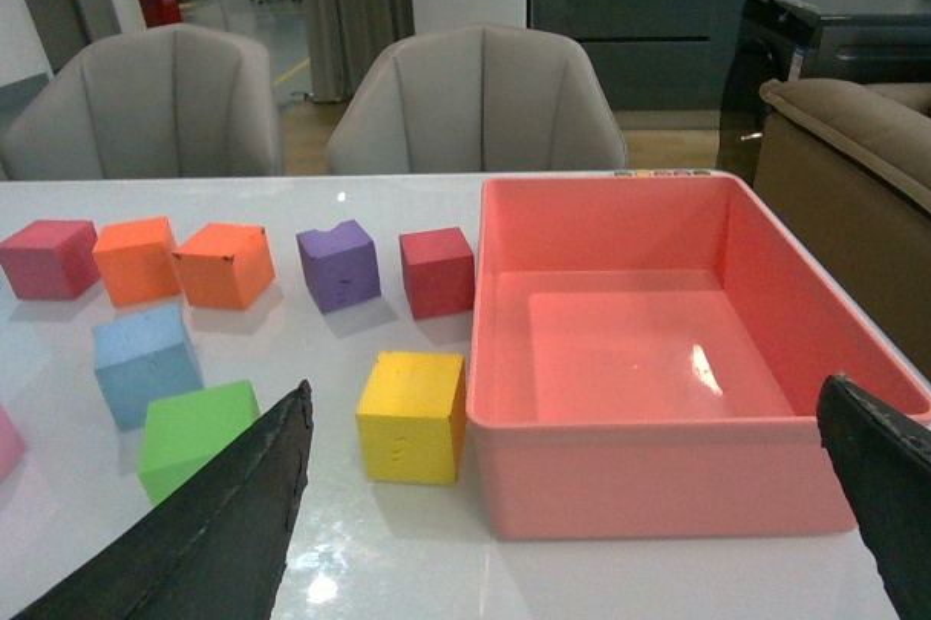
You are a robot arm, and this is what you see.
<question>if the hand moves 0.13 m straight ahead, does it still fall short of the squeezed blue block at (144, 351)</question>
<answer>yes</answer>
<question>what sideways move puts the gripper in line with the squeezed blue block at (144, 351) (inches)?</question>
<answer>left by 10.1 in</answer>
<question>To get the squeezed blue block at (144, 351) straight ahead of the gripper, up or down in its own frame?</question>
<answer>down</answer>
